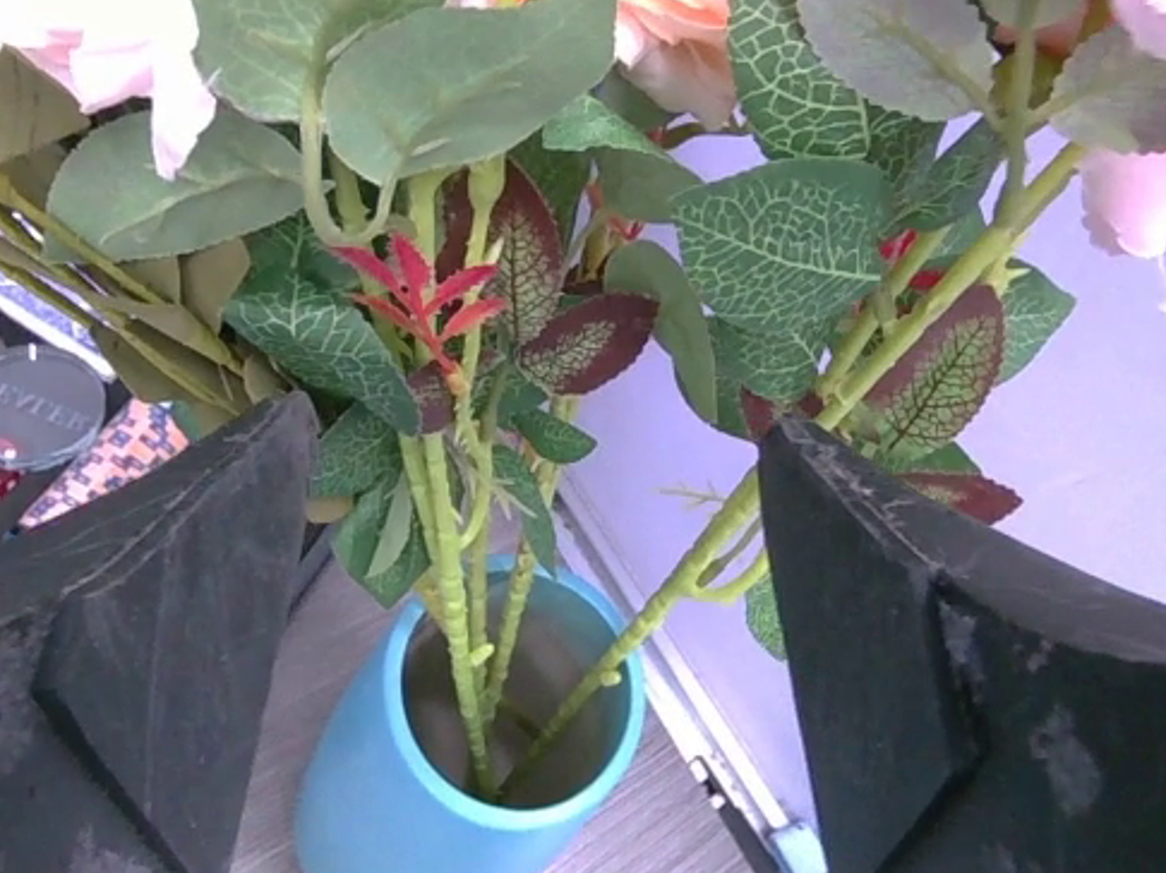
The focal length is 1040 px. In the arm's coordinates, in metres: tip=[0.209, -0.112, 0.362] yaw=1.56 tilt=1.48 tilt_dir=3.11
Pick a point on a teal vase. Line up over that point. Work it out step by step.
Teal vase: pixel (392, 826)
Where the gripper would land: (400, 686)
Offset right in the picture ~ 0.004 m
Offset up in the picture ~ -0.028 m
Picture right, in the arm's axes = (cos(yaw), sin(yaw)) = (cos(1.56), sin(1.56)) = (0.011, 1.000)
Picture up, in the arm's axes = (-sin(yaw), cos(yaw)) = (-1.000, 0.011)
Move = offset right * picture right + offset up * picture up = 0.004 * (0.011, 1.000) + (-0.028) * (-1.000, 0.011) = (0.028, 0.004) m
New position = tip + move = (0.209, -0.112) + (0.028, 0.004) = (0.237, -0.108) m
Length of the move = sqrt(0.028**2 + 0.004**2) = 0.028 m
Lined up before moving (within 0.02 m)? 0.028 >= 0.02, so no
